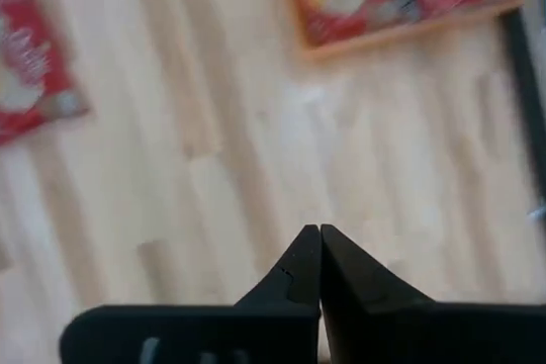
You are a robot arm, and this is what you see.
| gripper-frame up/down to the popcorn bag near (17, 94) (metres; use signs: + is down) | -0.022 |
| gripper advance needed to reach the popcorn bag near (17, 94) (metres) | 0.268 |
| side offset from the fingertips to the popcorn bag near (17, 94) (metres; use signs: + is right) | -0.302 |
